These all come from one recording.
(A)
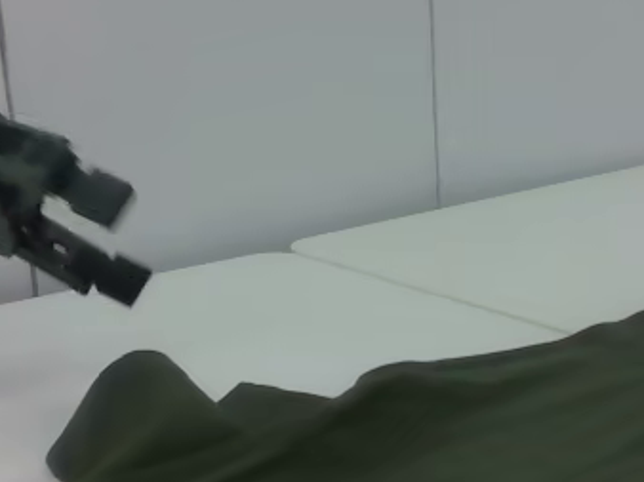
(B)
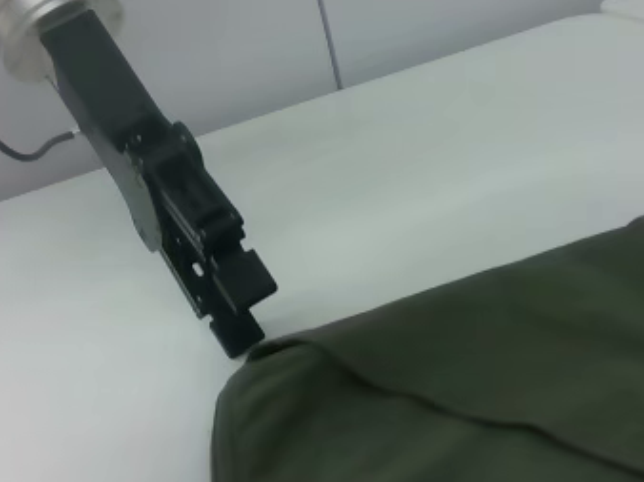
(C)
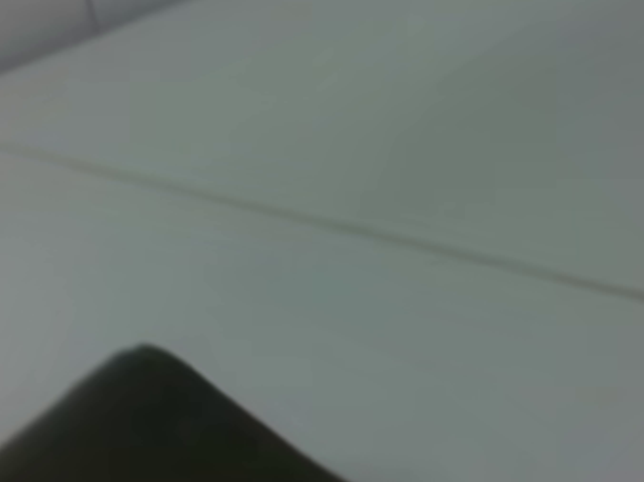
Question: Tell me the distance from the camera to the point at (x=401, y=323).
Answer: About 428 mm.

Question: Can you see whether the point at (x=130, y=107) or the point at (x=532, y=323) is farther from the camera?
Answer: The point at (x=130, y=107).

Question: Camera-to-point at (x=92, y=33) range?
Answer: About 920 mm.

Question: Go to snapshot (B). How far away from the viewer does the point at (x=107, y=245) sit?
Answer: About 655 mm.

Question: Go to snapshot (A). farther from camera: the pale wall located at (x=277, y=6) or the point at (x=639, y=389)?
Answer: The pale wall located at (x=277, y=6).

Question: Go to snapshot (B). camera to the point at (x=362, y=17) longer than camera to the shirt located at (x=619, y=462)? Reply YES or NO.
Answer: YES.

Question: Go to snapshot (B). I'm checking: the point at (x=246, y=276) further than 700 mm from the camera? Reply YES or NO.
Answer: NO.

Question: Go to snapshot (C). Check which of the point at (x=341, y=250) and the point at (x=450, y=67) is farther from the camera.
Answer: The point at (x=450, y=67).

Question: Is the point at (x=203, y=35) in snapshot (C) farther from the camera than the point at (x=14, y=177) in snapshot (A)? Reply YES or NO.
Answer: YES.

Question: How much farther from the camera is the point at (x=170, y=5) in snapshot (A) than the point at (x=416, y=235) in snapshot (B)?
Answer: 303 mm.

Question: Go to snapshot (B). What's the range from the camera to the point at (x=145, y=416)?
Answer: About 468 mm.

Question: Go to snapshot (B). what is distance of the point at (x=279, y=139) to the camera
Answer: About 763 mm.

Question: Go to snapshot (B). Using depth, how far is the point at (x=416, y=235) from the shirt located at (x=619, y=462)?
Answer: About 221 mm.

